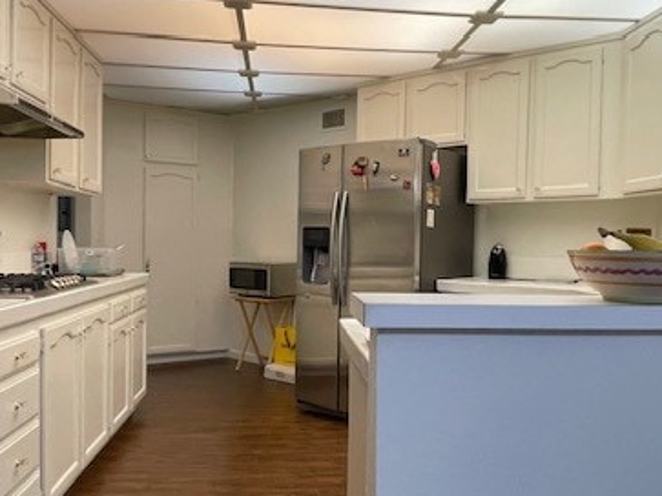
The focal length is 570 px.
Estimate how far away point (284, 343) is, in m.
4.770
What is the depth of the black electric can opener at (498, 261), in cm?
380.5
